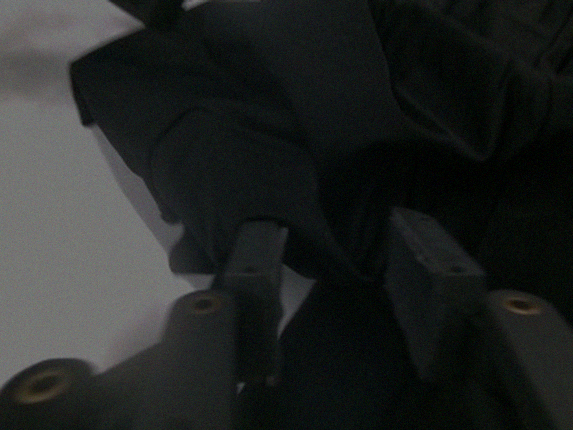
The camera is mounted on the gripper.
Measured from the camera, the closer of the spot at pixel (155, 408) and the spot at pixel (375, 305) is the spot at pixel (155, 408).
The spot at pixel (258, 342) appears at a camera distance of 7.1 cm.
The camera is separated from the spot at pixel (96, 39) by 24.1 cm.
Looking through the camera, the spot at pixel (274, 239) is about 8.7 cm away.
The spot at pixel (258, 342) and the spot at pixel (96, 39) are 23.8 cm apart.
